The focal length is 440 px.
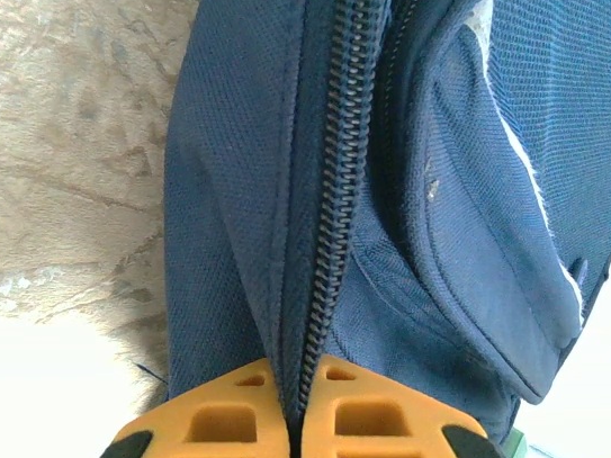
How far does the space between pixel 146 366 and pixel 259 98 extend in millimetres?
91

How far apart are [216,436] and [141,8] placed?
9.2cm

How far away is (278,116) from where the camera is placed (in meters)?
0.07

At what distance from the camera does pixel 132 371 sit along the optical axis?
124 mm

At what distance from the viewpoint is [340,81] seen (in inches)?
2.59

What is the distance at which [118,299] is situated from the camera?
115 mm

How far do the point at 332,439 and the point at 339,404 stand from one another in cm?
1.0

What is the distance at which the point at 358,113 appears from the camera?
67 mm

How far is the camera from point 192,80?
86mm

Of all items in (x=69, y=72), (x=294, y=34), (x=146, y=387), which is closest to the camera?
(x=294, y=34)

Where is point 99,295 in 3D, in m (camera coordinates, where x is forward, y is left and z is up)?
(0.111, 0.053, -0.017)

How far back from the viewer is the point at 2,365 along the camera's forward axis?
98 millimetres

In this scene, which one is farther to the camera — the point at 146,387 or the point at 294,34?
the point at 146,387

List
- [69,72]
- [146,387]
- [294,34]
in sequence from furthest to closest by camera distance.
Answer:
[146,387], [69,72], [294,34]

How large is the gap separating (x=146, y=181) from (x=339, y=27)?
0.07 metres

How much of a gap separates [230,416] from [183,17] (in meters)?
0.09

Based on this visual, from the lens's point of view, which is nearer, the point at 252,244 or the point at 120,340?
the point at 252,244

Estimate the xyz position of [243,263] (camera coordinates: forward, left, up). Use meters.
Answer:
(0.079, 0.011, -0.006)

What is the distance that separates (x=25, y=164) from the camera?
9.0 cm

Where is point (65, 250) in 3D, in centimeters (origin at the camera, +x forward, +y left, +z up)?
(10.1, 5.6, -0.5)

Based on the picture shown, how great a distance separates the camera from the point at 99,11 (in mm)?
93

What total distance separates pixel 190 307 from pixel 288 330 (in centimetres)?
3.5

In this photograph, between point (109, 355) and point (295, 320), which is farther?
point (109, 355)
